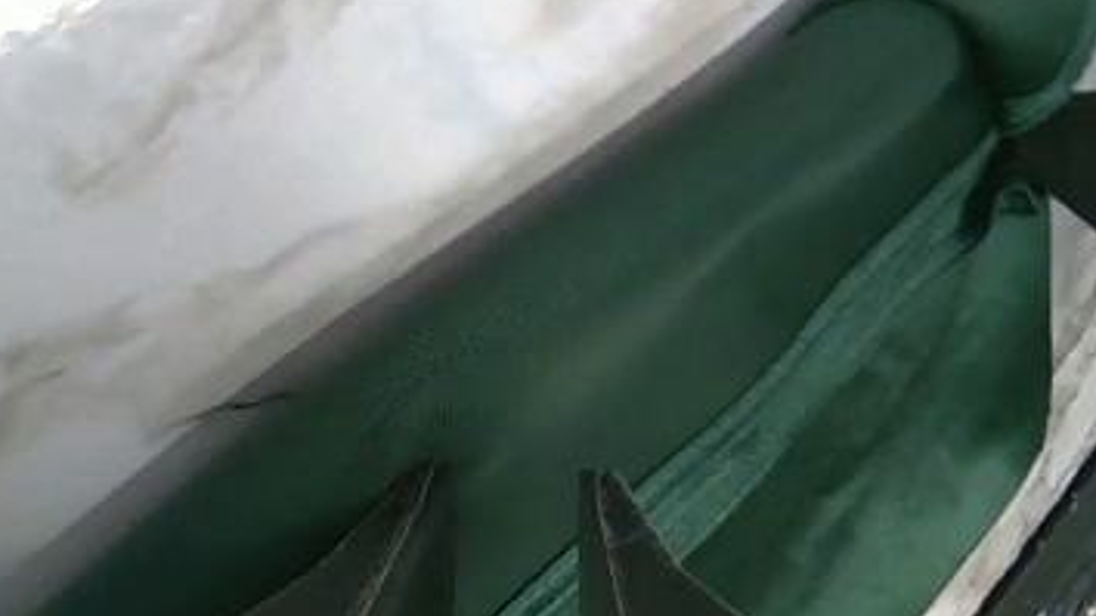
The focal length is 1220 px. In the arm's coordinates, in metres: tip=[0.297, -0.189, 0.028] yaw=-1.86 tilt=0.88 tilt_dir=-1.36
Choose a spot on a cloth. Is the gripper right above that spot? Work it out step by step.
Cloth: at (747, 298)
Going straight down, the gripper lands at: (457, 463)
Gap right in the image ≈ 0.060 m
Gap up in the image ≈ 0.003 m
Image right, in the arm's axes = (cos(yaw), sin(yaw)) = (cos(-1.86), sin(-1.86)) = (-0.285, -0.958)
Image up, in the arm's axes = (-sin(yaw), cos(yaw)) = (0.958, -0.285)
Move = gap right * image right + gap up * image up = 0.060 * (-0.285, -0.958) + 0.003 * (0.958, -0.285) = (-0.014, -0.058) m
New position = tip + move = (0.297, -0.189) + (-0.014, -0.058) = (0.283, -0.247) m
Length of the move = sqrt((-0.014)^2 + (-0.058)^2) = 0.060 m
Lined up (within 0.02 m)? 0.060 >= 0.02, so no
